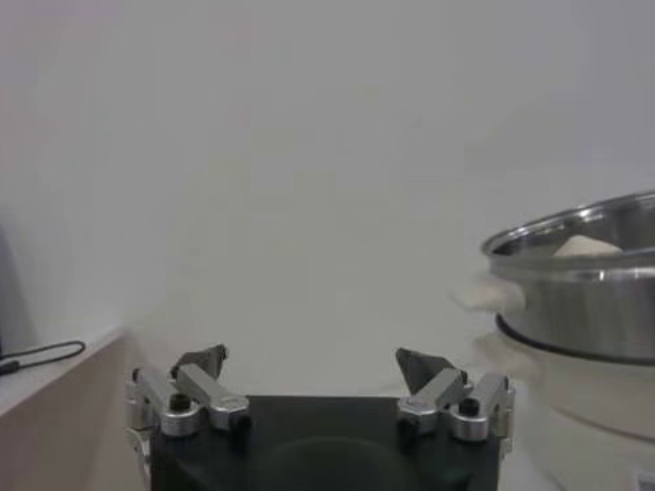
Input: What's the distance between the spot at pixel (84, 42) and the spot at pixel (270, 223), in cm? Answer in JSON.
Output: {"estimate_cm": 40.3}
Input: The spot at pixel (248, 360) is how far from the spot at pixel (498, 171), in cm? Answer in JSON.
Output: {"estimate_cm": 47.6}
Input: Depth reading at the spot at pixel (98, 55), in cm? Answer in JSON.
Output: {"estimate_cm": 65.2}
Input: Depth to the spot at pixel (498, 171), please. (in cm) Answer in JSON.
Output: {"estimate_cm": 67.1}
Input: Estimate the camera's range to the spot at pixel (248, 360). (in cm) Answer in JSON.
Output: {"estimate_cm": 68.2}
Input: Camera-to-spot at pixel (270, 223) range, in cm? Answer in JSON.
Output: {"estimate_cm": 67.2}
